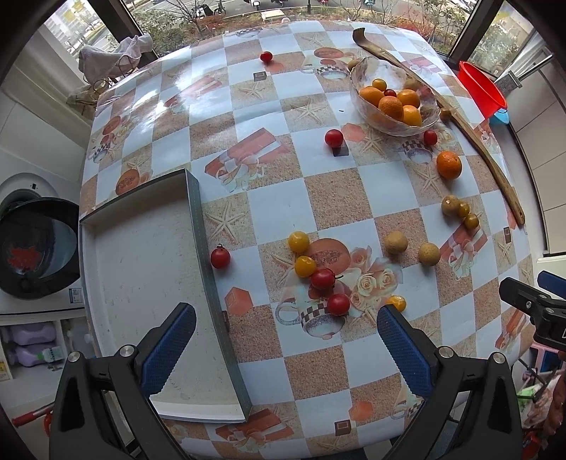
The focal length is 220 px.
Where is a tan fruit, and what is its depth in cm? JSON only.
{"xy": [429, 253], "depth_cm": 20.0}
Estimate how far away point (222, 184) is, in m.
0.246
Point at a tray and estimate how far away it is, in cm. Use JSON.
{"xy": [142, 246], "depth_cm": 23.9}
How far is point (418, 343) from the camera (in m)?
0.069
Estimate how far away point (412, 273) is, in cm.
21.9
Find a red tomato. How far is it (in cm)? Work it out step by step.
Position in the image: (221, 256)
Edges: (213, 266), (227, 249)
Size in pixels = sqrt((227 - 213)**2 + (266 - 249)**2) = 22 px
True size ~ 2.3 cm
Distance = focal length * true size / size in pixels = 220 * 2.3 / 22 = 23.0 cm
